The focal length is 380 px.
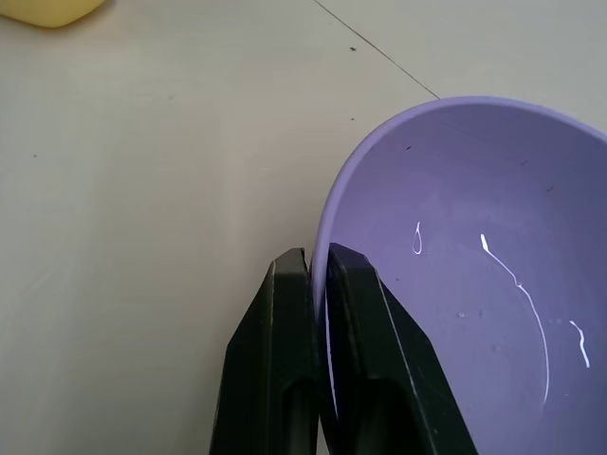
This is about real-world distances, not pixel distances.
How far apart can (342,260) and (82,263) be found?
0.11 m

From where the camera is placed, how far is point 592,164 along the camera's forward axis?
119 millimetres

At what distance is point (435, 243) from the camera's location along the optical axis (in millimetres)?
134

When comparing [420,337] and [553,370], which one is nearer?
[420,337]

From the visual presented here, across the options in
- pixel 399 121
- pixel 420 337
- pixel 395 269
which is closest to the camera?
pixel 420 337

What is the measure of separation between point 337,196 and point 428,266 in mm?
65

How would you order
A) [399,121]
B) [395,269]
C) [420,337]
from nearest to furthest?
[420,337], [399,121], [395,269]

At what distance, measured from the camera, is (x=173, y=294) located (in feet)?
0.46

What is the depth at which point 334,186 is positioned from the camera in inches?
3.33

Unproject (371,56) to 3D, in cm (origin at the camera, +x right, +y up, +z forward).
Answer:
(4.5, 10.5, 22.9)

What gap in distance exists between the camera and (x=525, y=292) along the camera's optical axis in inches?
5.50

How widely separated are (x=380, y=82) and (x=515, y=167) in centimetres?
11.5

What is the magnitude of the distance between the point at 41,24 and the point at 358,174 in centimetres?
18.1

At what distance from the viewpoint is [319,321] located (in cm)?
7.8

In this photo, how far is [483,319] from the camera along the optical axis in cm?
13.5

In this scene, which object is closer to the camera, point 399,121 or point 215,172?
point 399,121

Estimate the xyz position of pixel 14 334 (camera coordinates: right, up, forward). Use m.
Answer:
(-0.096, -0.036, 0.125)

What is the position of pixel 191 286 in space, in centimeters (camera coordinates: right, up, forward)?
(-4.1, -2.3, 14.2)

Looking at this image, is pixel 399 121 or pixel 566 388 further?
pixel 566 388

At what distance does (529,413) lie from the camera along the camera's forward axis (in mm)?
128

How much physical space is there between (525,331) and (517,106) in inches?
3.24

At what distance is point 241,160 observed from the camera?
0.560ft

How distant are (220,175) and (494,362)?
0.13 metres
